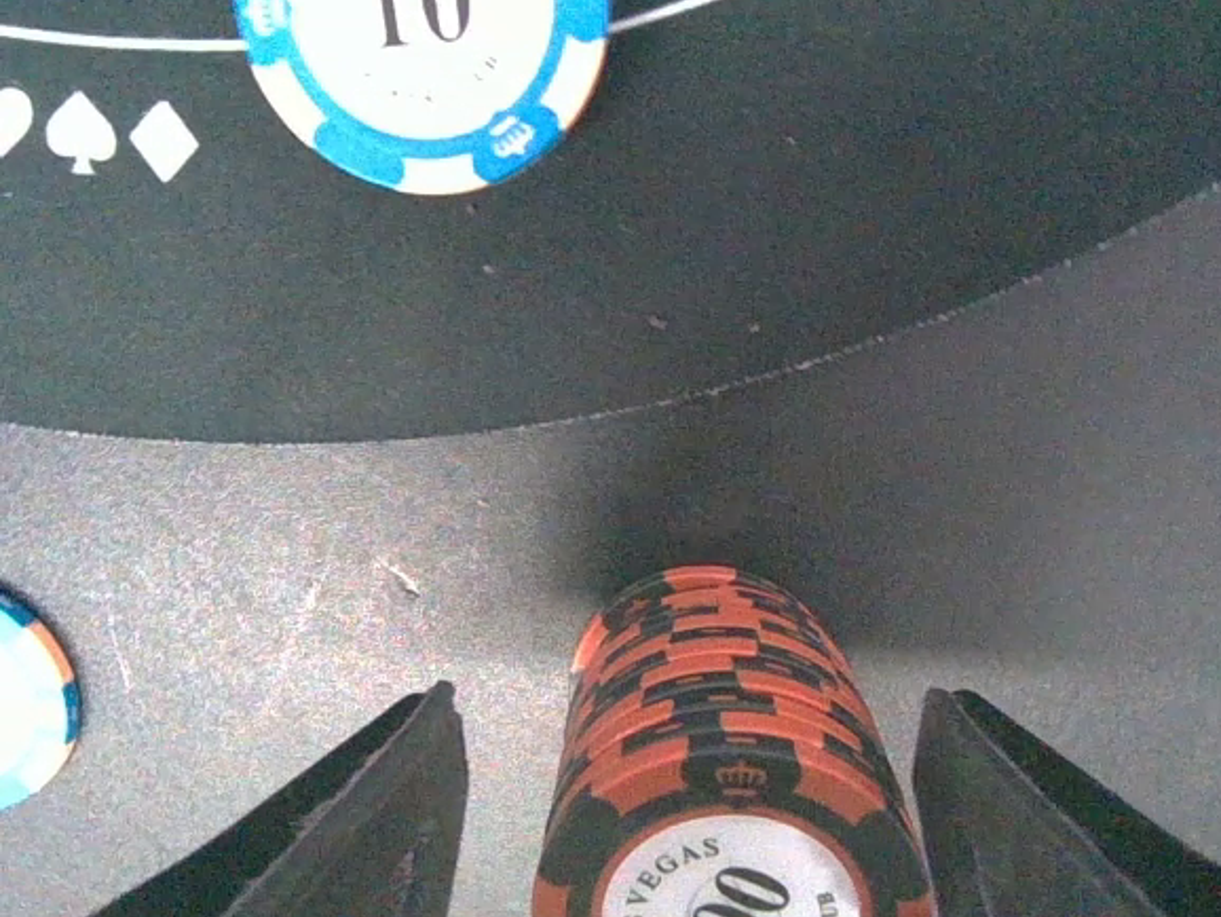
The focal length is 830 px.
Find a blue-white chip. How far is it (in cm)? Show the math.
Pixel: (429, 64)
Opposite edges: (252, 66), (600, 66)
Apparent size = 600 - 252 = 348 px
True size ≈ 3.8 cm
Depth = focal length × true size / apparent size = 830 × 3.8 / 348 = 9.1 cm
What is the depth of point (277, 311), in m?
0.109
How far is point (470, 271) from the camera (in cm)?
10.7
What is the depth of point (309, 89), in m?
0.088
